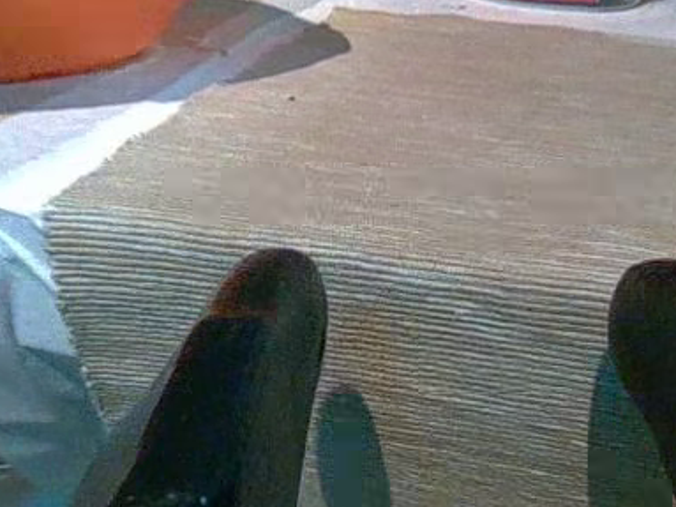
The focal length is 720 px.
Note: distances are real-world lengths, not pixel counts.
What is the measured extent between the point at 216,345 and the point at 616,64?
0.216m

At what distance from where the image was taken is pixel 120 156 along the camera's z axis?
0.540 ft

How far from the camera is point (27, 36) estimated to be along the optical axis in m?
0.196

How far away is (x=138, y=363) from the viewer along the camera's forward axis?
150mm

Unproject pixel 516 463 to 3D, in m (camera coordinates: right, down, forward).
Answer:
(0.034, 0.040, 0.132)

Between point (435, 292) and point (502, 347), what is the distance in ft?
0.049

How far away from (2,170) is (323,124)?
0.239 ft

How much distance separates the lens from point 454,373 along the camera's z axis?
12.6cm

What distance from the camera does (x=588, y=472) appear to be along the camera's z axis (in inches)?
5.05

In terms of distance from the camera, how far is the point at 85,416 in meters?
0.173

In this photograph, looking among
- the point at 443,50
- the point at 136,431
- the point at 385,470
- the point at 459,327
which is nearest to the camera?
the point at 136,431

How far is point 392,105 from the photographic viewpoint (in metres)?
0.199

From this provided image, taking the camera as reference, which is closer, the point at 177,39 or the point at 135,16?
the point at 135,16

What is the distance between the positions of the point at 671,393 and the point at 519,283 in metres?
0.036

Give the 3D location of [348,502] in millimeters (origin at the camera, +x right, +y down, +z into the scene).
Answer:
(2, 53, 153)

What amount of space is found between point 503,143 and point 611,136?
0.030 m

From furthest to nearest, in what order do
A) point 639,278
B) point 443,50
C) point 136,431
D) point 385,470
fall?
point 443,50
point 385,470
point 639,278
point 136,431

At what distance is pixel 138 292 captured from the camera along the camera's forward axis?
140 millimetres

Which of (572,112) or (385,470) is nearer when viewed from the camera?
(385,470)

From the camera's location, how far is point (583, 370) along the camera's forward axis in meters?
0.117

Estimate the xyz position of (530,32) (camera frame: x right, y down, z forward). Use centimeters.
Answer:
(7.9, -9.1, 28.6)

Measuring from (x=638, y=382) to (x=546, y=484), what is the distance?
0.139 feet

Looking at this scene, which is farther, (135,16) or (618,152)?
(135,16)
